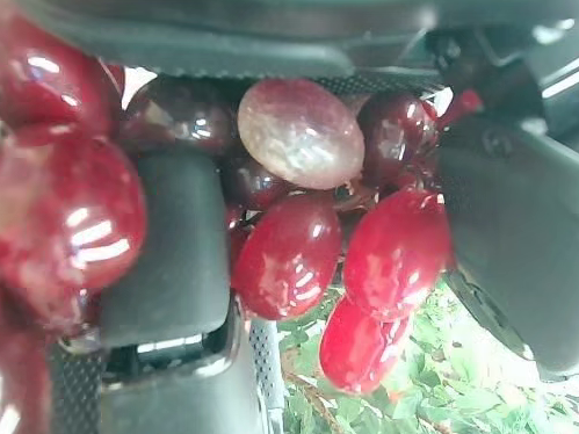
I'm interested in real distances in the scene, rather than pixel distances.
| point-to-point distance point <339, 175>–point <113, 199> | 46 mm. |
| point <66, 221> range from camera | 67 mm. |
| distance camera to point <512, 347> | 77 mm. |
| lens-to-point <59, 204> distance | 67 mm. |
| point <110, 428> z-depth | 74 mm. |
